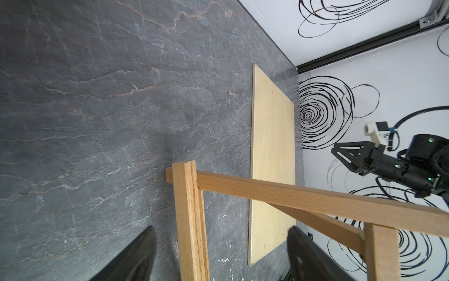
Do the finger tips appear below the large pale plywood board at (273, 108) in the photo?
yes
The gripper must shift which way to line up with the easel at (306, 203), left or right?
right
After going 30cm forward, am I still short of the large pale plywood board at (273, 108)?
yes
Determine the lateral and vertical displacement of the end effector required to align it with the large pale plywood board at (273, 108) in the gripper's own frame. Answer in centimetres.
15.6cm to the right, then 4.4cm down
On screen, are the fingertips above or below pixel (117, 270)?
above
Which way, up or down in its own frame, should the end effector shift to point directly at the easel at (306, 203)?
down
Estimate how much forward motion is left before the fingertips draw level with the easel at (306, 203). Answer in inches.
2.0in
